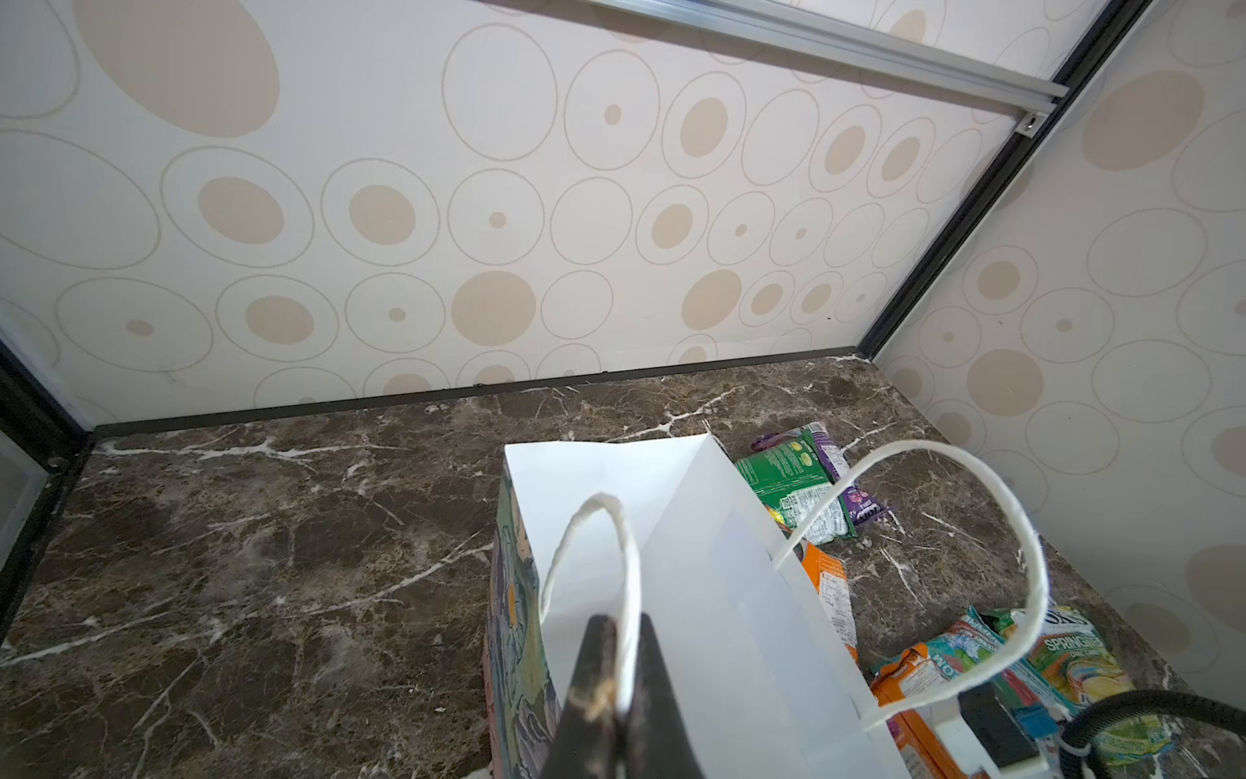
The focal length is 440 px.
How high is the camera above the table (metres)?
0.438

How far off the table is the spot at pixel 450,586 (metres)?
0.000

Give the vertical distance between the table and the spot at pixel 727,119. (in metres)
0.331

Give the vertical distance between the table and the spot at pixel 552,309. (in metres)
0.092

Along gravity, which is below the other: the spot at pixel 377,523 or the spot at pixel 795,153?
spot at pixel 377,523

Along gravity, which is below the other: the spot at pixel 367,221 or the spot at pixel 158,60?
spot at pixel 367,221

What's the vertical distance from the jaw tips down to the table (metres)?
0.338

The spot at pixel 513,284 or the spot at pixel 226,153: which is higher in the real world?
spot at pixel 226,153

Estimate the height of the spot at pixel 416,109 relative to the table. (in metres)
0.301

